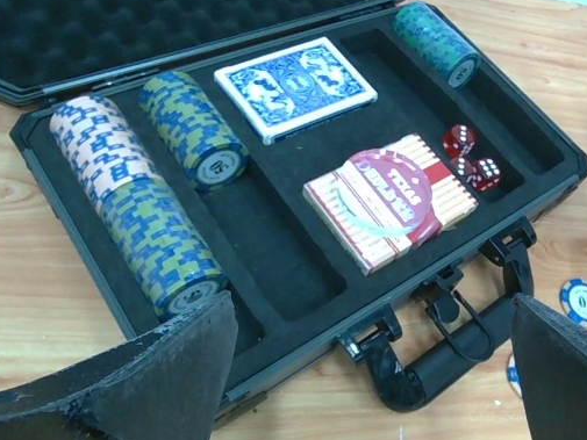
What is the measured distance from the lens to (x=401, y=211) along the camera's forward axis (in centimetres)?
28.9

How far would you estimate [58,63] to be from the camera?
1.125 feet

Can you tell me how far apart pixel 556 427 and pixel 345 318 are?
0.544 feet

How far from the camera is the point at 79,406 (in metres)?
0.07

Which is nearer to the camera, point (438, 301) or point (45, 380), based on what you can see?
point (45, 380)

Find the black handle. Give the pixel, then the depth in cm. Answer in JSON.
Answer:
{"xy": [445, 365], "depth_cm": 28.5}

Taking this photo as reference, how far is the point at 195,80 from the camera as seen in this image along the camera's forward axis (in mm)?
348

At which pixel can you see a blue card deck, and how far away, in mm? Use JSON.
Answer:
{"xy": [293, 86], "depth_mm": 347}

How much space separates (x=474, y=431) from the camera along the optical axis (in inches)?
11.28

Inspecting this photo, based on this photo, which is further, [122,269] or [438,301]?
[438,301]

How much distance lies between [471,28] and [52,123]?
0.40m

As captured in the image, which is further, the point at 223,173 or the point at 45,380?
the point at 223,173

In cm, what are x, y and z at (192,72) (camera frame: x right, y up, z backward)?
(-6.5, 9.7, -35.2)

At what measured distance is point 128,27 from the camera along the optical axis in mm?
361

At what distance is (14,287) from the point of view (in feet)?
1.04

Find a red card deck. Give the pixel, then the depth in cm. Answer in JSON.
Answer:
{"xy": [394, 196], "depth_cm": 29.4}

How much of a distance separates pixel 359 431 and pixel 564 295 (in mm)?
184

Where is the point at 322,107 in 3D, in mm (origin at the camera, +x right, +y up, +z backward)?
(20, 74, -338)

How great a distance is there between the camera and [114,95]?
1.100ft

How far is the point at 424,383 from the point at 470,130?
18.6 centimetres
